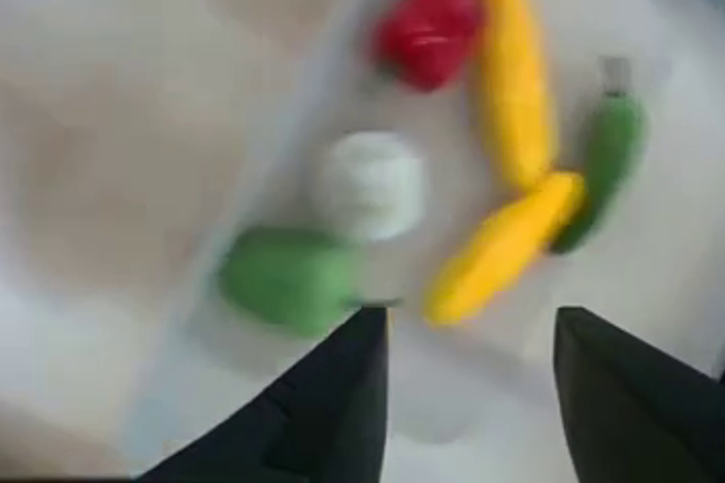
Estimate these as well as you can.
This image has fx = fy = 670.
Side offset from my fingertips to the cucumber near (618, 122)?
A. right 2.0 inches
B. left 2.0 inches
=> A. right 2.0 inches
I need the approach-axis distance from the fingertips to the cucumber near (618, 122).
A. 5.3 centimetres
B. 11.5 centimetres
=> B. 11.5 centimetres
